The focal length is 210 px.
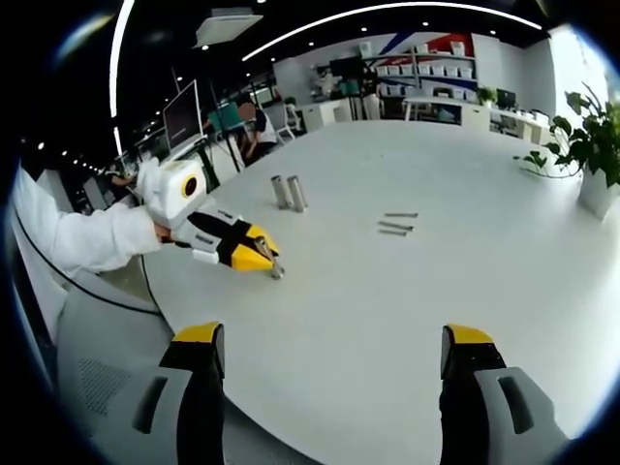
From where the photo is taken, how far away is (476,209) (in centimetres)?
27.3

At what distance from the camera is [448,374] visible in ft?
0.203

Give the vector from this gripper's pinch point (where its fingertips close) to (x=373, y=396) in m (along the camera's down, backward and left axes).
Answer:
(0.071, -0.005, -0.039)

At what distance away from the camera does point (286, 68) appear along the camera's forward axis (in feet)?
13.345

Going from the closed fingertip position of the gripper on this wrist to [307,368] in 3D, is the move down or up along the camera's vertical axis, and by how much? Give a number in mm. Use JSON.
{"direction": "down", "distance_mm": 59}

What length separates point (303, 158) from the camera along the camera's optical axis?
0.623m

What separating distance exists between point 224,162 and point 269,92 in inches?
154.89

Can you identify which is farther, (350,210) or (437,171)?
(437,171)

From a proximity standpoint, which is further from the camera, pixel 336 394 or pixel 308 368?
pixel 308 368

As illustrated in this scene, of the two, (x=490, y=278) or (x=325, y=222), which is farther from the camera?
(x=325, y=222)

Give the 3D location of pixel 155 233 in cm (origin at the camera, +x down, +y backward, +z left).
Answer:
(-0.5, -20.7, 22.0)

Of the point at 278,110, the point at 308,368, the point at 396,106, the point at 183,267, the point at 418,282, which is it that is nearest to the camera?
the point at 308,368

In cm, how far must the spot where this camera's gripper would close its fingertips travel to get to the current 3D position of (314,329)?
7.7

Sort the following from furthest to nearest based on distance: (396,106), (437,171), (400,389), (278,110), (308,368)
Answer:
1. (396,106)
2. (278,110)
3. (437,171)
4. (308,368)
5. (400,389)

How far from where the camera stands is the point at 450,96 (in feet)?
10.682

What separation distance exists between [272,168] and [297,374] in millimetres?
583

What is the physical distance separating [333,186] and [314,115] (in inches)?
132.44

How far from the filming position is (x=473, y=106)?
5.510 ft

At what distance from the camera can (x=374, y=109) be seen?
3469 millimetres

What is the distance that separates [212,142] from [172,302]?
6.918ft

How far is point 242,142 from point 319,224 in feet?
7.836

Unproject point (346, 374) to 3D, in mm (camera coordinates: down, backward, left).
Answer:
(120, -152, -21)

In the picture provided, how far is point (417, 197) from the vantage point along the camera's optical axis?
0.333 metres

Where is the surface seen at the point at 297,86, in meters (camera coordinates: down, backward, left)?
(-3.943, -4.326, 0.635)

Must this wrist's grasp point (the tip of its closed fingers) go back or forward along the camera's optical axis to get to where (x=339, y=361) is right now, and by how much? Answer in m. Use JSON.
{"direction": "forward", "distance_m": 0.038}

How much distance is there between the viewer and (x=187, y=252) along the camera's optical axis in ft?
1.169

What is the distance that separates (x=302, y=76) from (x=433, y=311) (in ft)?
19.237
